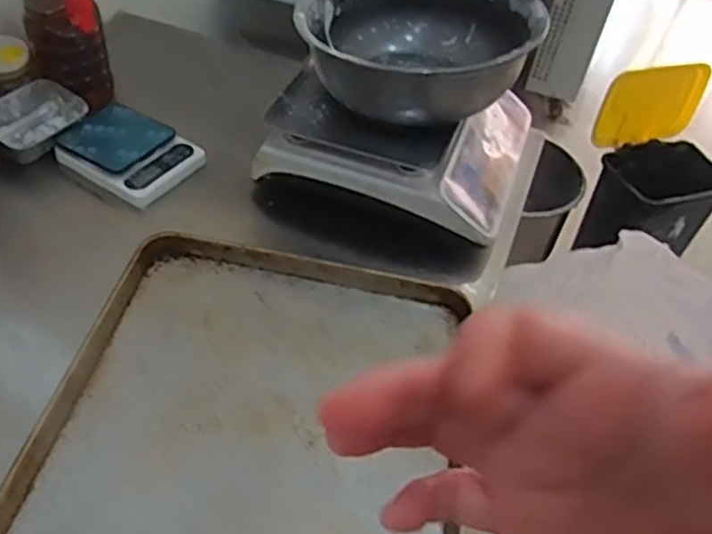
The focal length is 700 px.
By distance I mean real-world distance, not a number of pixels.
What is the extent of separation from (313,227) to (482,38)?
37.3cm

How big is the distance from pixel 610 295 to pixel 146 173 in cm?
74.3

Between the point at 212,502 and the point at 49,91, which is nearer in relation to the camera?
the point at 212,502

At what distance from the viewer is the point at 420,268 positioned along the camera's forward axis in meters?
0.950

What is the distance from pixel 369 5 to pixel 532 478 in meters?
0.908

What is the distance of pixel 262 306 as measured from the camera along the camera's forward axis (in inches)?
32.62

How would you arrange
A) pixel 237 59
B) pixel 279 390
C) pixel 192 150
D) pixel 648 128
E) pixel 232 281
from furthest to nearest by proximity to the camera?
pixel 648 128 → pixel 237 59 → pixel 192 150 → pixel 232 281 → pixel 279 390

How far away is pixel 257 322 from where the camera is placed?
0.810 m

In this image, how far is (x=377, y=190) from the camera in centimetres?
90.1

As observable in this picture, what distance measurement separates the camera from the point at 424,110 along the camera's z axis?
0.868 meters

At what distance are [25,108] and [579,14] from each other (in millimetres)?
1949

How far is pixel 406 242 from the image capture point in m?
0.944

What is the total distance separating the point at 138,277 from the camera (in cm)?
81.9

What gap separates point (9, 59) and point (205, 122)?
290 millimetres

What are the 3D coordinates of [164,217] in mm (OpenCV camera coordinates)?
(-267, -70, 944)

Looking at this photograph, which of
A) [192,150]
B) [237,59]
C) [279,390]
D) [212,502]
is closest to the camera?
[212,502]

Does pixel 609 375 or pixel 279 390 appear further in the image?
pixel 279 390

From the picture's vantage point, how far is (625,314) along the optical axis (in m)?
1.147

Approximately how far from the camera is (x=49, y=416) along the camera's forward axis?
679 mm

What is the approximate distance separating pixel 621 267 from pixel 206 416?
0.713 m

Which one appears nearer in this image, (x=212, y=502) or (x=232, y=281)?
(x=212, y=502)

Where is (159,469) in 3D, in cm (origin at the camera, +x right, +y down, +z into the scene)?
(-19.5, 19.8, 68.2)

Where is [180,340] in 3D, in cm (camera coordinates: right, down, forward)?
(-19.9, 8.2, 77.3)
